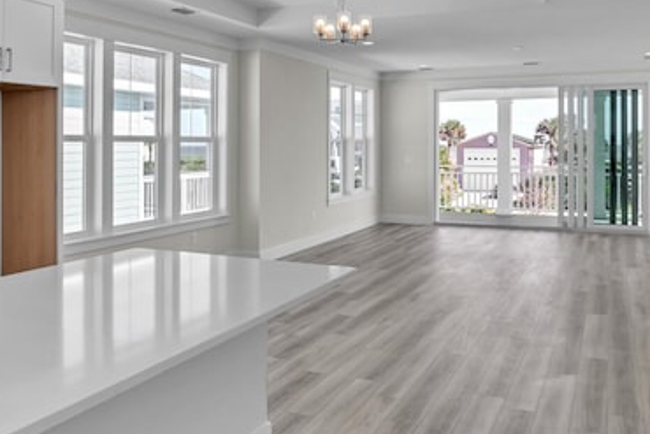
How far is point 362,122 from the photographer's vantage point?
1053 cm

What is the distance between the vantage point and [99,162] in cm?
562

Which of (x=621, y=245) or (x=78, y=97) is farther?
(x=621, y=245)

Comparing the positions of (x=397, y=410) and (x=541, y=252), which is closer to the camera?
(x=397, y=410)

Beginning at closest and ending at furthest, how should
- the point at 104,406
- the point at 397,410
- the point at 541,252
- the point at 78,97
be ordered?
the point at 104,406 < the point at 397,410 < the point at 78,97 < the point at 541,252

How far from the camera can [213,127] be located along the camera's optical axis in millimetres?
7184

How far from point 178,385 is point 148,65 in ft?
14.9

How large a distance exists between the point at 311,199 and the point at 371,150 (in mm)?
2578

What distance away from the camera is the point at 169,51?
629 cm

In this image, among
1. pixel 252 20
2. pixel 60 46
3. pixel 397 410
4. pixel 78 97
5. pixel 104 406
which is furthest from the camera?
pixel 252 20

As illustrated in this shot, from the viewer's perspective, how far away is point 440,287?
6256mm

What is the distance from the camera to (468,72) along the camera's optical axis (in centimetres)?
1042

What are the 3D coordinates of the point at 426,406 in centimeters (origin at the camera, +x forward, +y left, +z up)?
(345, -50, -94)

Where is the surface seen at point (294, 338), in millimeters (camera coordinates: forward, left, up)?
(4556, 208, -802)

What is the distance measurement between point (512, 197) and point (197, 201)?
19.1ft

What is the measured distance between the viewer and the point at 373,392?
3.63m

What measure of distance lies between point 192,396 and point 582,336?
3257 millimetres

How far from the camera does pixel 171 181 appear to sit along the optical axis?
649 cm

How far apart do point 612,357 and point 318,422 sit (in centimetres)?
207

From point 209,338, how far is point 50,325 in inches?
18.3

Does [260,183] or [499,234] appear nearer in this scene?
[260,183]

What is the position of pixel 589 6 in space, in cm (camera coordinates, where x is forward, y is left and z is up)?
(572, -231, 184)

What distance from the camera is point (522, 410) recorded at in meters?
3.41
